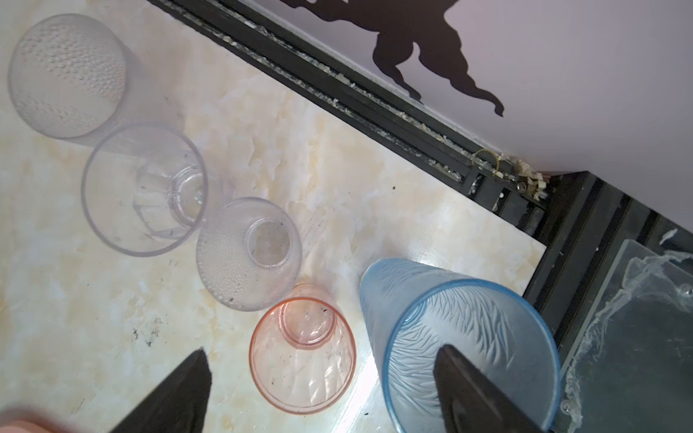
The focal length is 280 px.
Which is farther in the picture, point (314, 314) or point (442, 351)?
point (314, 314)

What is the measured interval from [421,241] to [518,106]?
0.461ft

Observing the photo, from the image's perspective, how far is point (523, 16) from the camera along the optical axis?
179 millimetres

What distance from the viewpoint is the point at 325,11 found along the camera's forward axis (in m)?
0.260

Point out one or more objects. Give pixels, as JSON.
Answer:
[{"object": "small pink glass", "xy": [302, 380]}]

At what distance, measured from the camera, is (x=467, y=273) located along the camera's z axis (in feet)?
0.919

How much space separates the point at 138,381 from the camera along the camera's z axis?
0.251 metres

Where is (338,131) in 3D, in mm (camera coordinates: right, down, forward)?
(-9, -79, 269)

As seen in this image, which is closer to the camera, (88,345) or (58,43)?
(58,43)

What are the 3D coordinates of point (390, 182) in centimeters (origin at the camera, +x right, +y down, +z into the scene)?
(4.2, -3.2, 27.4)

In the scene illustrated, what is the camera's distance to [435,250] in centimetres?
27.7

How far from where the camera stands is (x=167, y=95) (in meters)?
0.254

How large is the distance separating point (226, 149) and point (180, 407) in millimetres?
228

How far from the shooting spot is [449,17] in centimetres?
20.3

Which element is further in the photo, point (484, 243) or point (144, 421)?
point (484, 243)

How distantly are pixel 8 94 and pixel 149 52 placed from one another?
5.81 inches

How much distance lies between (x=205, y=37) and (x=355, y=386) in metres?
0.352

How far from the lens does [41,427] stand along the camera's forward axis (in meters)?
0.242
